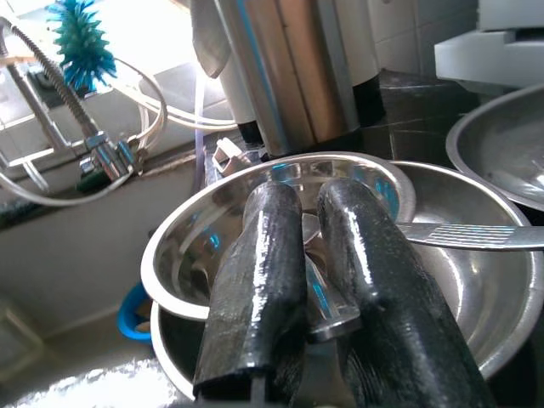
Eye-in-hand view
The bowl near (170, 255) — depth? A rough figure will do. approximately 19 centimeters
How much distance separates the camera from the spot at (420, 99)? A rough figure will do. approximately 39 centimeters
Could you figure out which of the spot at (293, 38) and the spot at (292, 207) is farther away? the spot at (293, 38)
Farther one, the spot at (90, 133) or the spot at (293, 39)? the spot at (90, 133)
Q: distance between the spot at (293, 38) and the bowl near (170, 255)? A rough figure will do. approximately 23 centimeters
